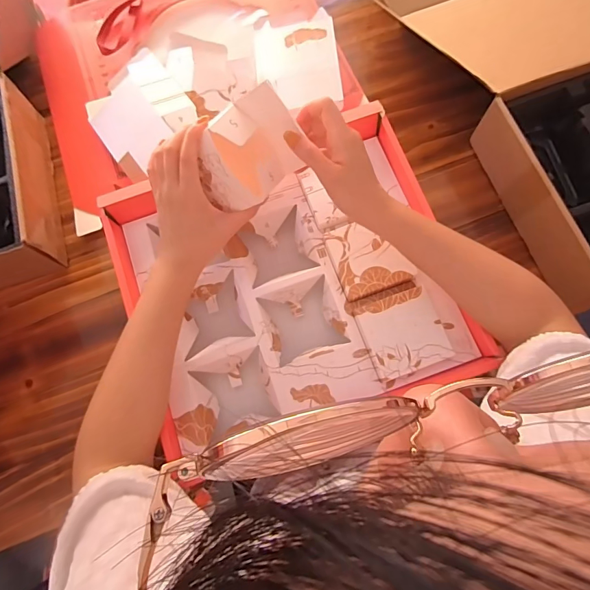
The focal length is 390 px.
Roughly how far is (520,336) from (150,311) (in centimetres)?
37.2

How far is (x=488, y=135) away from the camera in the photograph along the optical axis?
0.497 metres

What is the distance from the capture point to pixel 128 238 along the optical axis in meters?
0.494

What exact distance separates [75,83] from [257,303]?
1.738ft

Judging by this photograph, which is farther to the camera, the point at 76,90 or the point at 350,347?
the point at 76,90

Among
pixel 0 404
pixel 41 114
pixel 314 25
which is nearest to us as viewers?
pixel 0 404

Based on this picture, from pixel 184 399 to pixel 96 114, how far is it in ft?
1.388

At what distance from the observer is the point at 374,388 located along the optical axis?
1.413ft

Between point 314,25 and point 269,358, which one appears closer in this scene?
point 269,358

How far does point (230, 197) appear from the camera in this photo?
397 millimetres

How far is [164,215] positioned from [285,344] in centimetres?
20.7

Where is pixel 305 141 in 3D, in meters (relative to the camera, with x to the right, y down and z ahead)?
(0.010, -0.140, 0.354)

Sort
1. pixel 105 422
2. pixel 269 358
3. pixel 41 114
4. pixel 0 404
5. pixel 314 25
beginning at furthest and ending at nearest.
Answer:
1. pixel 41 114
2. pixel 314 25
3. pixel 0 404
4. pixel 269 358
5. pixel 105 422

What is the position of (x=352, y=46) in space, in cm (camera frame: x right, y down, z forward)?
(8.9, -38.7, 60.5)

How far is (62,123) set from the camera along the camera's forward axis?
2.008 feet

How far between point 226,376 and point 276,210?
217 mm

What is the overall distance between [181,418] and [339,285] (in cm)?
23.7

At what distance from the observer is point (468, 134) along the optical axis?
0.540 meters

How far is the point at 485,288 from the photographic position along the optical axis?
377 millimetres

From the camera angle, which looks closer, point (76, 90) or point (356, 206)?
point (356, 206)

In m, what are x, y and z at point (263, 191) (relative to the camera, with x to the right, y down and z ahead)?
(-0.031, -0.103, 0.386)

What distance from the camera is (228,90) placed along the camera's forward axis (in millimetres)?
550

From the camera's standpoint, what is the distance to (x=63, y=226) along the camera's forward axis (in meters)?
0.552
